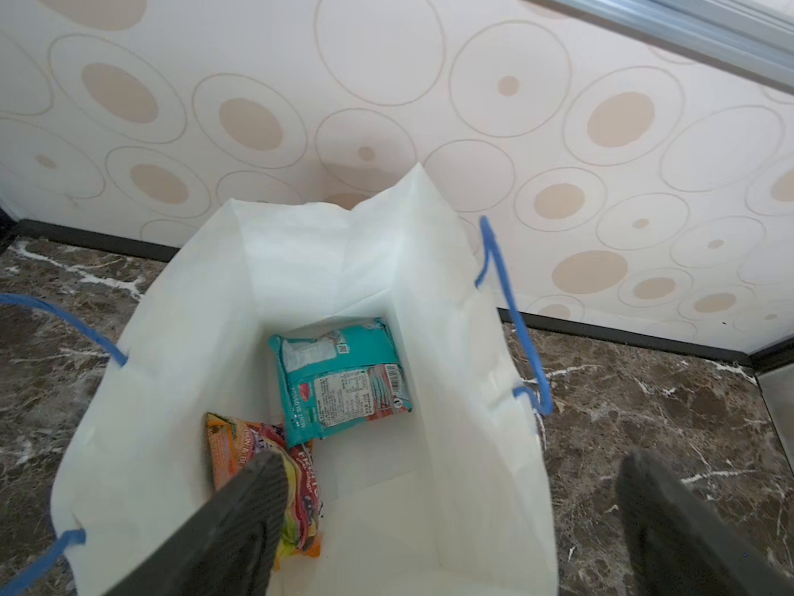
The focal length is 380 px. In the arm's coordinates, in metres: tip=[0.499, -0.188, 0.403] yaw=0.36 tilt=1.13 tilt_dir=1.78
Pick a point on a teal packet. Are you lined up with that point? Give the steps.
Teal packet: at (339, 372)
Spot straight below the gripper: (340, 539)
Error right in the picture ≈ -0.028 m
Error up in the picture ≈ 0.139 m
Picture right, in the arm's axes = (cos(yaw), sin(yaw)) = (cos(0.36), sin(0.36)) = (0.936, 0.352)
Picture up, in the arm's axes = (-sin(yaw), cos(yaw)) = (-0.352, 0.936)
Move = error right × picture right + error up × picture up = -0.028 × (0.936, 0.352) + 0.139 × (-0.352, 0.936) = (-0.075, 0.120) m
Target = tip + move = (0.499, -0.188) + (-0.075, 0.120) = (0.424, -0.068) m
Distance to move = √((-0.075)² + 0.120²) = 0.142 m
Lined up (within 0.02 m)? 0.142 ≥ 0.02, so no
